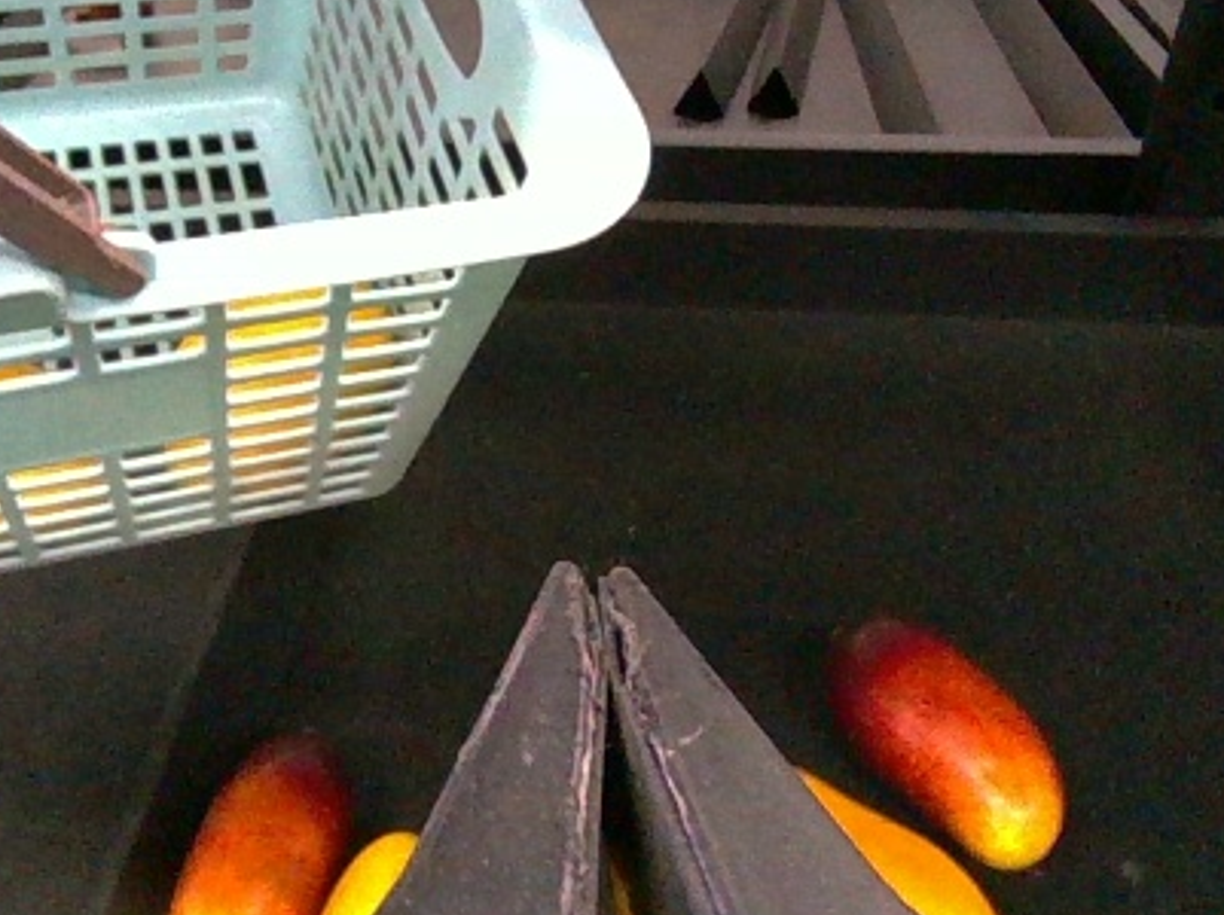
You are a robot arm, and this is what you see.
Operator: The mango at (x=923, y=712), length end to end?
Robot: Roughly 11.5 centimeters.
Operator: For this image, determine the depth of the mango at (x=923, y=712).
Robot: Close to 50.3 centimeters.
Operator: Can you estimate how wide the mango at (x=923, y=712) actually is?
Robot: It's about 5.9 centimeters across.
